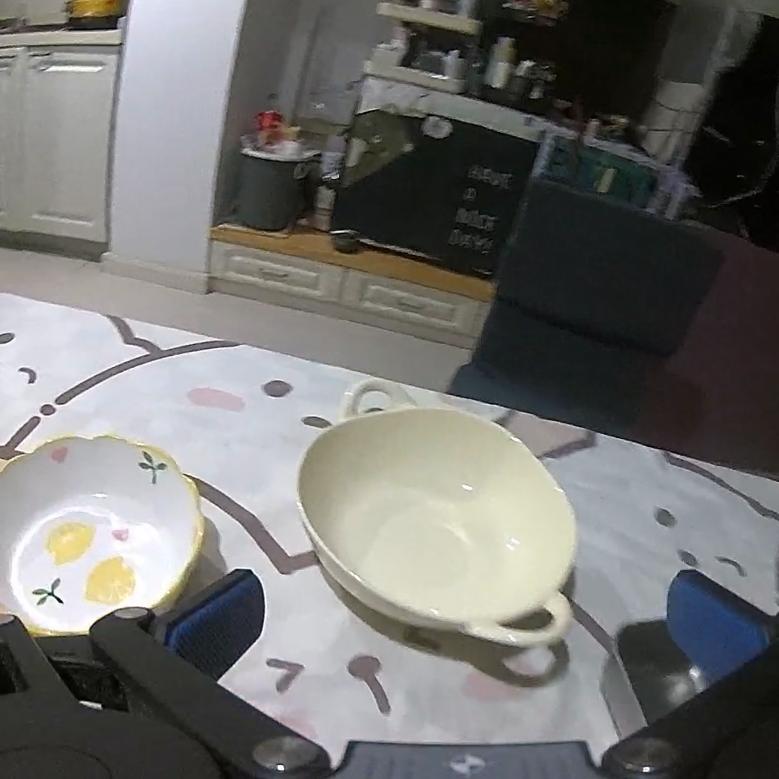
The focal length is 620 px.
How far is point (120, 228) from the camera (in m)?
1.877
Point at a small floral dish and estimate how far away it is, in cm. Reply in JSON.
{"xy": [87, 528], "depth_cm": 32.7}
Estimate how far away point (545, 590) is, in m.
0.344
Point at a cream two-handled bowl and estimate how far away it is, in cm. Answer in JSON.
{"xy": [432, 514], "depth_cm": 43.2}
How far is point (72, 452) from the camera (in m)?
0.332
